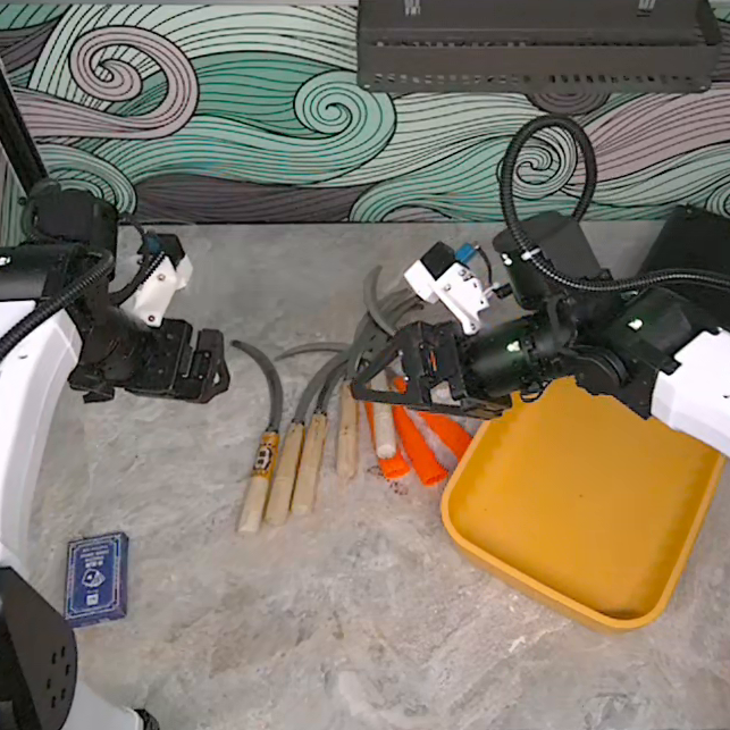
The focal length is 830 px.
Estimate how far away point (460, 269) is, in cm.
70.7
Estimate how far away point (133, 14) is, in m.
1.019
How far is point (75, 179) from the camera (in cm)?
121.3
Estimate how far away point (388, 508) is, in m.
0.947
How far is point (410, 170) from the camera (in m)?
1.207
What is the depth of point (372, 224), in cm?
127.4
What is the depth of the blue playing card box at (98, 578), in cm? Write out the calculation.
Endpoints: (98, 533), (98, 623)
Actual span ≈ 9.4 cm
Apparent span = 623 - 533 = 90 px
Distance = focal length · actual span / apparent span = 830 · 9.4 / 90 = 86.7 cm
